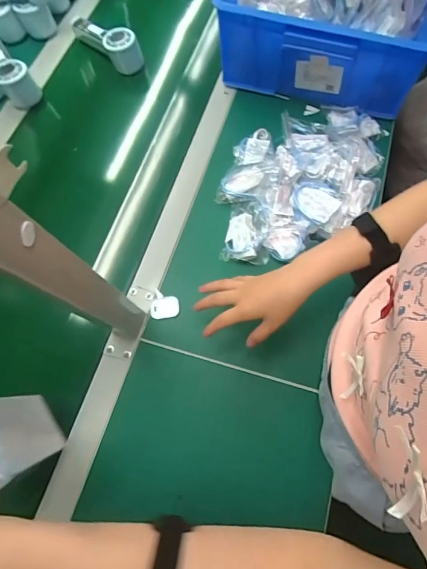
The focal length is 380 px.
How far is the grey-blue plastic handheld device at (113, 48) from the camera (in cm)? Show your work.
Endpoints: (78, 17), (141, 69)
Actual size: about 15.4 cm
Size in the image = sqrt((141 - 78)^2 + (69 - 17)^2) = 82 px
Distance from the camera = focal length * actual size / size in the image = 380 * 15.4 / 82 = 71.4 cm
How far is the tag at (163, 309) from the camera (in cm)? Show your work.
Endpoints: (150, 308), (179, 308)
Actual size: about 4.3 cm
Size in the image = 179 - 150 = 29 px
Distance from the camera = focal length * actual size / size in the image = 380 * 4.3 / 29 = 56.3 cm
